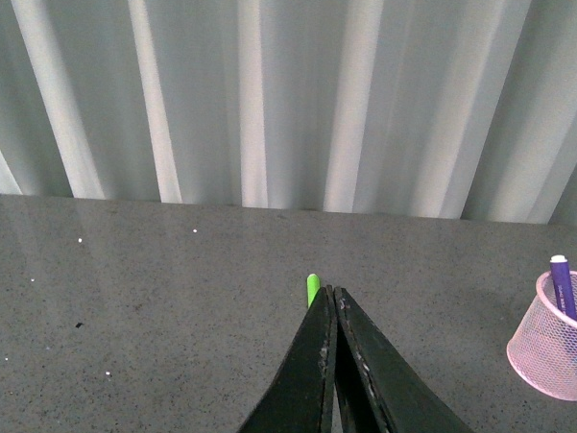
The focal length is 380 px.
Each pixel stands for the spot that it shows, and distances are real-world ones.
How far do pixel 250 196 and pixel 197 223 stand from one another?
4.14 inches

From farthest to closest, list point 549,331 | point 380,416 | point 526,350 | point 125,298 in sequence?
point 125,298 > point 526,350 > point 549,331 > point 380,416

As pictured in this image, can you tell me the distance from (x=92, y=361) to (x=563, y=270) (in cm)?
48.1

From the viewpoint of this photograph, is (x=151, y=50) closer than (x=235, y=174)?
Yes

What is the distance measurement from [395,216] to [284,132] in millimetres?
243

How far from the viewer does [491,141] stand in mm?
627

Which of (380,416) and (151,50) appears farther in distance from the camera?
(151,50)

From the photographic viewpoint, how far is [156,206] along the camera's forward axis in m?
0.67

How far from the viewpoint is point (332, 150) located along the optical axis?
62.5 centimetres

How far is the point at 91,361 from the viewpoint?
0.39 m

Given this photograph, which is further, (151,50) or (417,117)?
(417,117)

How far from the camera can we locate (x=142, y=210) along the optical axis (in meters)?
0.65

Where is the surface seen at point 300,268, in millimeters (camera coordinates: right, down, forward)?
(16, 72, 532)

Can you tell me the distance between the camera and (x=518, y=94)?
58.8 cm

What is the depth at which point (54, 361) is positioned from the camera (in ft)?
1.26

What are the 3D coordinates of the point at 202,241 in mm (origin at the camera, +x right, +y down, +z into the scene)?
(-131, 38, 582)

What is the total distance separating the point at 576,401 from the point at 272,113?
0.50 meters

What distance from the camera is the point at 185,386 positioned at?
365mm

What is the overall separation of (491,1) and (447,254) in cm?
34.7

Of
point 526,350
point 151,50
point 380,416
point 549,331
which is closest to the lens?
point 380,416

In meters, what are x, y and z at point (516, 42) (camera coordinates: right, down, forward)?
(0.317, -0.241, 0.527)

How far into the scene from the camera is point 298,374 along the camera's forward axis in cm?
6.7

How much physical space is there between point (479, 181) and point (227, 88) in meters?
0.46
